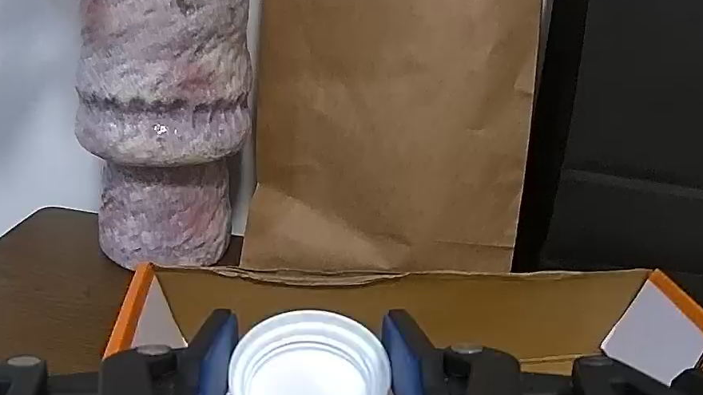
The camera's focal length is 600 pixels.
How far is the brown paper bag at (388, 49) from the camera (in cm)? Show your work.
Real size ≈ 20.3 cm
Edge pixels: (260, 40), (534, 61)
Size in pixels = √((534 - 260)² + (61 - 40)²) = 275 px
Distance = focal length · real size / size in pixels = 600 · 20.3 / 275 = 44.3 cm
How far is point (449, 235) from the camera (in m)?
0.424
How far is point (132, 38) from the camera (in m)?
0.369
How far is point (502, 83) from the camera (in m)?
0.401
